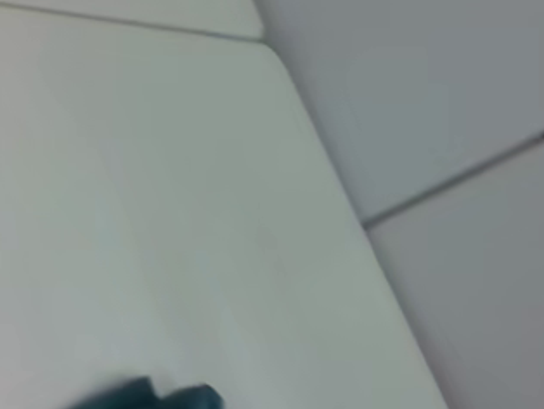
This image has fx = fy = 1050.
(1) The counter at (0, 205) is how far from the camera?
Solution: Estimated at 20.3 in.
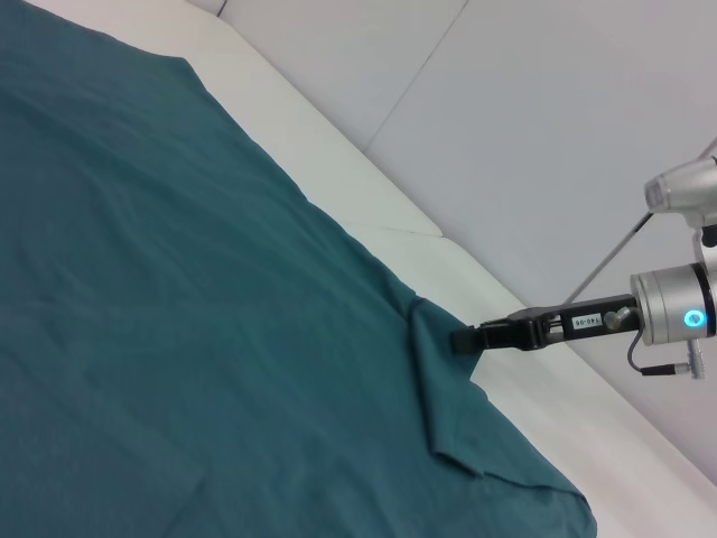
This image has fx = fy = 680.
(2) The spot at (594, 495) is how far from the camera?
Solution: Estimated at 21.8 in.
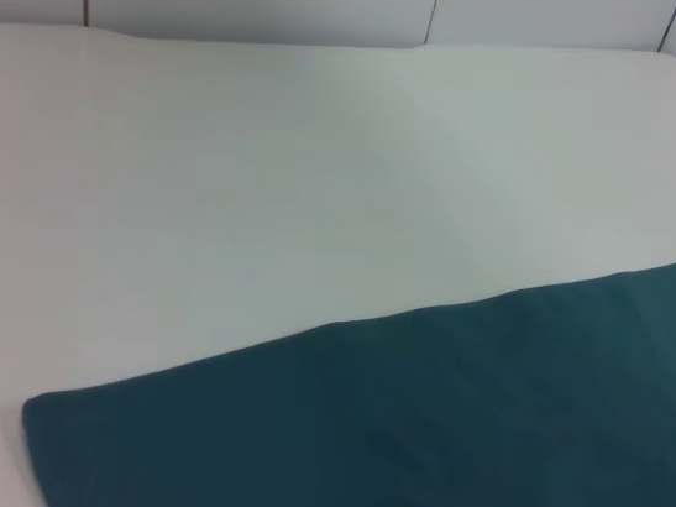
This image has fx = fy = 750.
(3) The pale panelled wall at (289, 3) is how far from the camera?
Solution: Estimated at 31.9 in.
